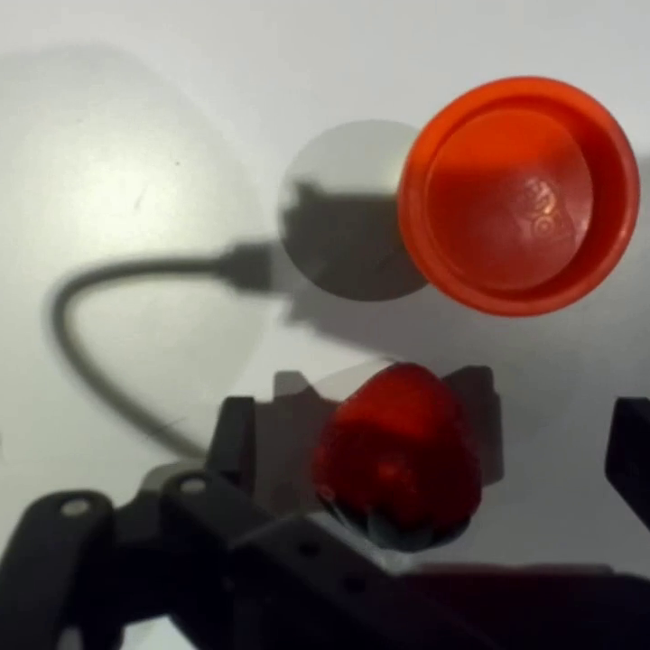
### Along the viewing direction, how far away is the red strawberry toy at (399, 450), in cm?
Looking through the camera, the red strawberry toy at (399, 450) is about 16.7 cm away.

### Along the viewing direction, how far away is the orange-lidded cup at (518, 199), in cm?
Looking through the camera, the orange-lidded cup at (518, 199) is about 14.6 cm away.

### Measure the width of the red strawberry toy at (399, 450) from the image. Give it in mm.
To grasp the red strawberry toy at (399, 450), the gripper must open about 45 mm.

